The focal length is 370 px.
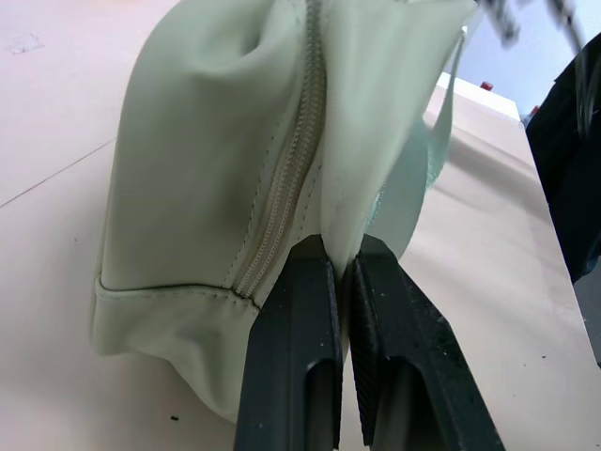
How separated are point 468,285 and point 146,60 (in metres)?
0.26

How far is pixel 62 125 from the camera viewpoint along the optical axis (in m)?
0.26

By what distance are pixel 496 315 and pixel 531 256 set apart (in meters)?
0.10

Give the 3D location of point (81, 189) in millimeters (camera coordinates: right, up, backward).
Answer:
(-137, 23, -225)

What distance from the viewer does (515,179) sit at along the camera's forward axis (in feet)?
1.41

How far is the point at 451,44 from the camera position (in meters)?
0.10

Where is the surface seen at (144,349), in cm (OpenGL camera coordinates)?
(-5.9, -4.6, -13.4)

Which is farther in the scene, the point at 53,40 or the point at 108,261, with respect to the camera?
the point at 53,40

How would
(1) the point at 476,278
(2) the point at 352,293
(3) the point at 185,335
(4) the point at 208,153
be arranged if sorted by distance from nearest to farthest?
(2) the point at 352,293 → (4) the point at 208,153 → (3) the point at 185,335 → (1) the point at 476,278

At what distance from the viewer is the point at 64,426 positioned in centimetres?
14.0

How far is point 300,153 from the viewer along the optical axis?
9.6cm

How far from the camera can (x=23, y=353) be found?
6.04 inches

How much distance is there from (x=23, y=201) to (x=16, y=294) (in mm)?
63

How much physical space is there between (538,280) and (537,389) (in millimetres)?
111

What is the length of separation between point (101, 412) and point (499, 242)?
31.8 centimetres

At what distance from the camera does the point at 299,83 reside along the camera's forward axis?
8.9 cm

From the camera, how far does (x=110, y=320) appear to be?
0.399 feet

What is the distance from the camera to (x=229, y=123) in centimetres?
9.3

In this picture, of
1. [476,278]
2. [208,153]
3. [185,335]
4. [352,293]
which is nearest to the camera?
[352,293]

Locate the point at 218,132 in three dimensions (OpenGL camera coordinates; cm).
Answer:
(-2.2, 2.4, -9.4)

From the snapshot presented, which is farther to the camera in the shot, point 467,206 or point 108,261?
point 467,206

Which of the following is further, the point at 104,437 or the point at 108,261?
the point at 104,437
